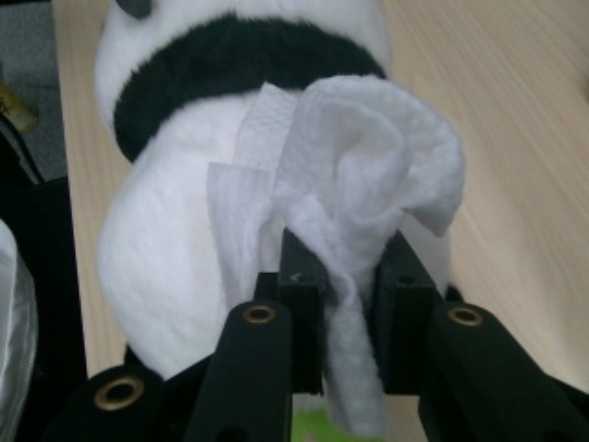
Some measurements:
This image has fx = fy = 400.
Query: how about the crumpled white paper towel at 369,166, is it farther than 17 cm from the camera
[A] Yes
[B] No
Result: B
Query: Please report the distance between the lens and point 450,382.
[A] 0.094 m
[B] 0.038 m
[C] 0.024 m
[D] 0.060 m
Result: D
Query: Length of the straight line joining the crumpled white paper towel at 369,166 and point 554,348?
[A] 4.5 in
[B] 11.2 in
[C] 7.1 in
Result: C
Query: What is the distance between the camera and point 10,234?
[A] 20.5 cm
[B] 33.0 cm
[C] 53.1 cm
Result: B
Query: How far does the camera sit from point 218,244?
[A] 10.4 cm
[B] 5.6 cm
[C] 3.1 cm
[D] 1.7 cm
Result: A
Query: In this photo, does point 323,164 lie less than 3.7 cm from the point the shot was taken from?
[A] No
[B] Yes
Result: A
